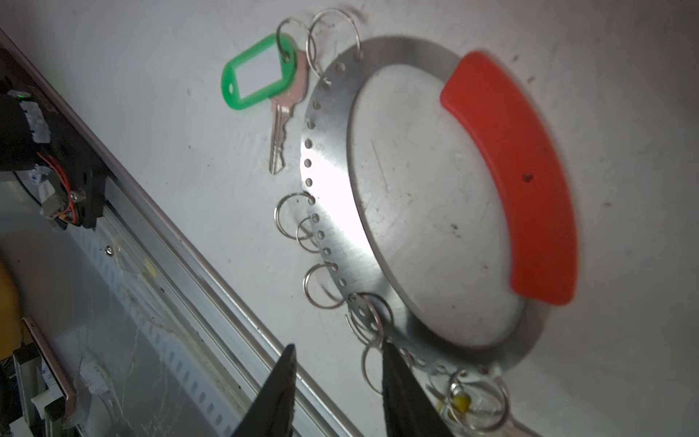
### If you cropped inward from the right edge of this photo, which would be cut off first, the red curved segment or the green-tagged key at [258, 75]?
the red curved segment

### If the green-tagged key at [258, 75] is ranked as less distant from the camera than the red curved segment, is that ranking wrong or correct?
wrong

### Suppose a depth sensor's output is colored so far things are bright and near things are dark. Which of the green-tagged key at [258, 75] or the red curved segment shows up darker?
the red curved segment

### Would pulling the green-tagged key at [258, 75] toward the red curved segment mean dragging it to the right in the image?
yes

